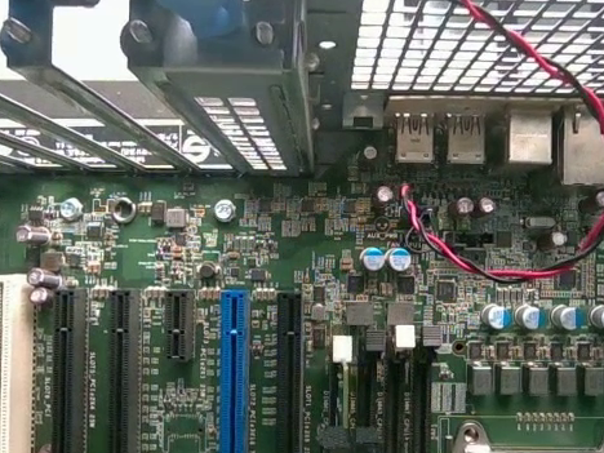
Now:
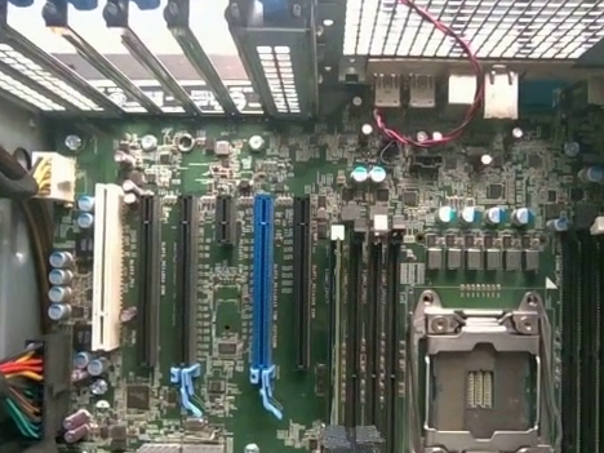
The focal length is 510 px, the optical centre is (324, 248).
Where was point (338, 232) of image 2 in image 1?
[344, 350]
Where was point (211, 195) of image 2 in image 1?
[160, 285]
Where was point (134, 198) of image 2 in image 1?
[46, 293]
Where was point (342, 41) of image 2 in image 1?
[350, 71]
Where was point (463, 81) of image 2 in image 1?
[532, 129]
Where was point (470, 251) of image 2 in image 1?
[532, 368]
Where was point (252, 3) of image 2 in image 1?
[172, 21]
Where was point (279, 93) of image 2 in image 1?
[250, 149]
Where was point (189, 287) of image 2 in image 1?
[126, 420]
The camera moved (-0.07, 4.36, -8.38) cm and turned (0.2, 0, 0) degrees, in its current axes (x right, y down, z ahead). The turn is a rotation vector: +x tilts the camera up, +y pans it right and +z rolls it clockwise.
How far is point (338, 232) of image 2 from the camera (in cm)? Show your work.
Same point in image 1: (344, 350)
Lens distortion: small
Corrected for the turn = (344, 350) rotated by (-0.2, 0, 0) degrees = (344, 352)
Disparity in y = 352 - 232 = 120 px
Pixels from centre = 352 - 248 = 104 px
Depth = (focal length * move down - pixels from centre * move ahead) / disparity = (510 * 4.36 - 104 * (-8.38)) / 120 = (2223.6 - (-871.52)) / 120 = 3095.12 / 120 = 25.8 cm
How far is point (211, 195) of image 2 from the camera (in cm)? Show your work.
Same point in image 1: (160, 285)
Lens distortion: small
Corrected for the turn = (160, 285) rotated by (-0.2, 0, 0) degrees = (160, 287)
Disparity in y = 287 - 195 = 92 px
Pixels from centre = 287 - 248 = 39 px
Depth = (focal length * move down - pixels from centre * move ahead) / disparity = (510 * 4.36 - 39 * (-8.38)) / 92 = (2223.6 - (-326.82)) / 92 = 2550.42 / 92 = 27.7 cm
